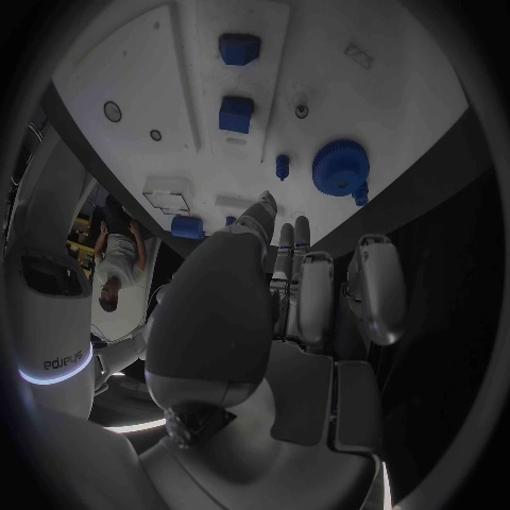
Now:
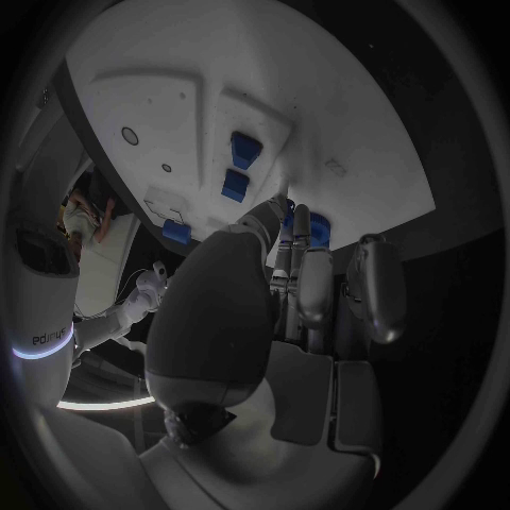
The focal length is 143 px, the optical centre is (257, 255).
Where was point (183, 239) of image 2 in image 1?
[194, 235]
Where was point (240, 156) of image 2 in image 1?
[232, 47]
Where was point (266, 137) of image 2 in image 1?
[262, 27]
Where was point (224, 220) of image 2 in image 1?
[234, 194]
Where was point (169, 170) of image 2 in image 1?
[159, 137]
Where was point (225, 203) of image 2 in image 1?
[230, 160]
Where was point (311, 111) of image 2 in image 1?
out of view
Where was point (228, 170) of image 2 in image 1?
[224, 98]
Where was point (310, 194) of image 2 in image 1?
[336, 108]
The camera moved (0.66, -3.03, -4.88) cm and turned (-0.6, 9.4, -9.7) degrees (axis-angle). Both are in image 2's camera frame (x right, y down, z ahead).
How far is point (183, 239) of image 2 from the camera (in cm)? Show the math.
Match in image 1: (194, 235)
Lens distortion: too large to triangulate
Depth ≈ 28.1 cm
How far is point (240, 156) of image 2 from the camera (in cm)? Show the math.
Match in image 1: (232, 47)
Lens distortion: too large to triangulate
Depth ≈ 8.7 cm
